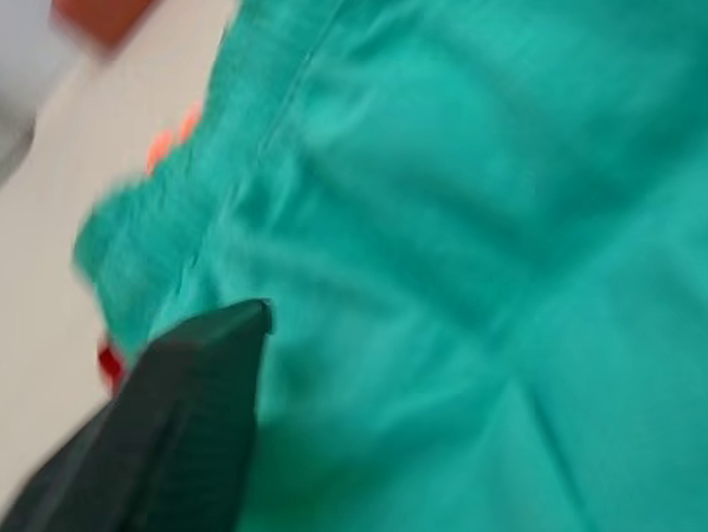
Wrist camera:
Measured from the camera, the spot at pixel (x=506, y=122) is 0.100 metres away.
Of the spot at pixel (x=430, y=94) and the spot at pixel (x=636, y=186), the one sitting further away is the spot at pixel (x=430, y=94).
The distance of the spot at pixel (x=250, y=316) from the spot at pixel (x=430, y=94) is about 0.047 metres.
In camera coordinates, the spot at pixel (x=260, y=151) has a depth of 0.136 metres.
